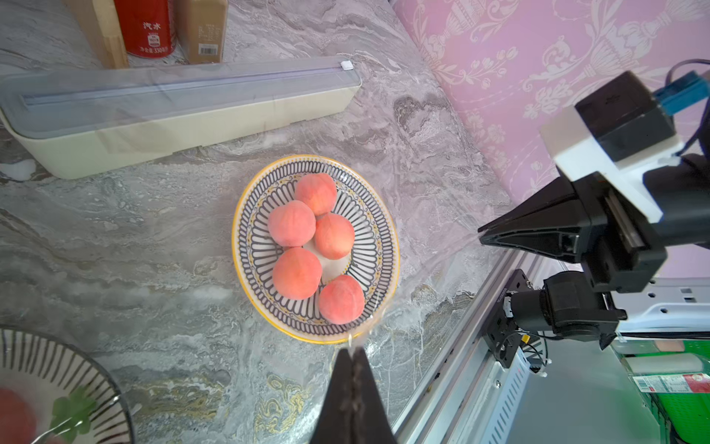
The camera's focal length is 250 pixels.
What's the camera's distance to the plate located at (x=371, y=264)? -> The plate located at (x=371, y=264) sits about 0.338 meters away.
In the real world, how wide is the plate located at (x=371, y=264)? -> Probably around 0.199 meters.
